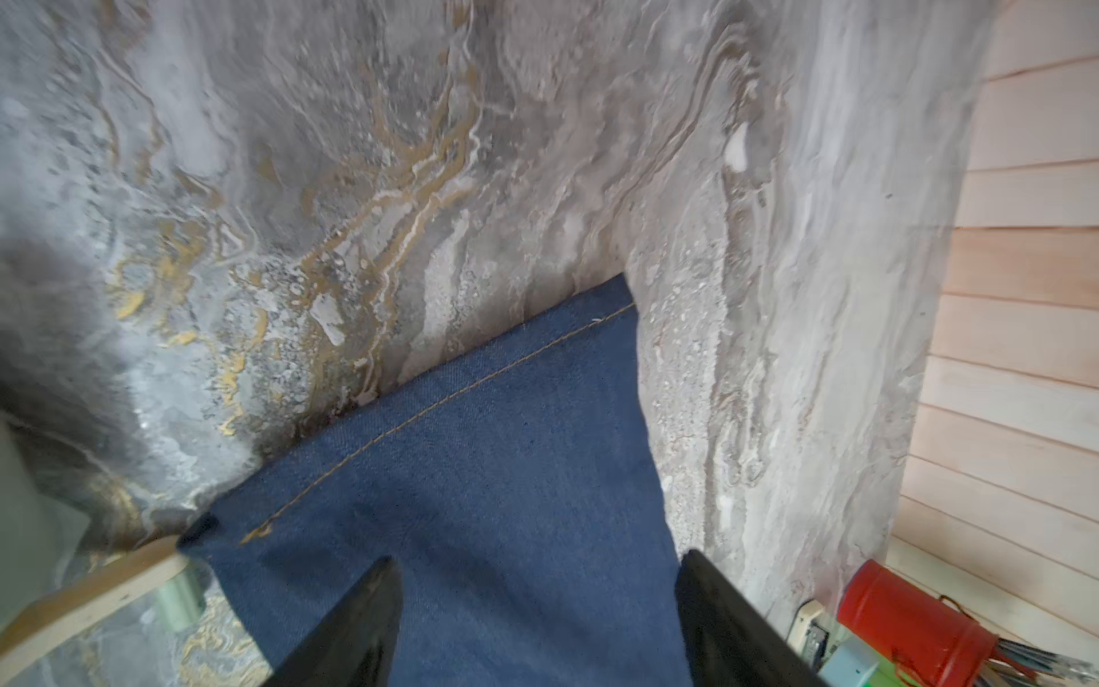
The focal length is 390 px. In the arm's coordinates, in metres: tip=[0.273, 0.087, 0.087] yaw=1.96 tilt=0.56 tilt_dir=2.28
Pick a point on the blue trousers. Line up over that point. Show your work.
Blue trousers: at (486, 476)
Going straight down, the gripper lands at: (452, 442)
Gap right in the picture ≈ 0.014 m
Gap up in the picture ≈ -0.021 m
Picture right, in the arm's axes = (cos(yaw), sin(yaw)) = (cos(1.96), sin(1.96)) = (-0.379, 0.925)
Picture up, in the arm's axes = (-sin(yaw), cos(yaw)) = (-0.925, -0.379)
Move = gap right × picture right + gap up × picture up = 0.014 × (-0.379, 0.925) + (-0.021) × (-0.925, -0.379) = (0.014, 0.021) m
Target = tip + move = (0.273, 0.087) + (0.014, 0.021) = (0.287, 0.108) m
Distance to move = √(0.014² + 0.021²) = 0.025 m
Lined up before moving (within 0.02 m)? 0.025 ≥ 0.02, so no
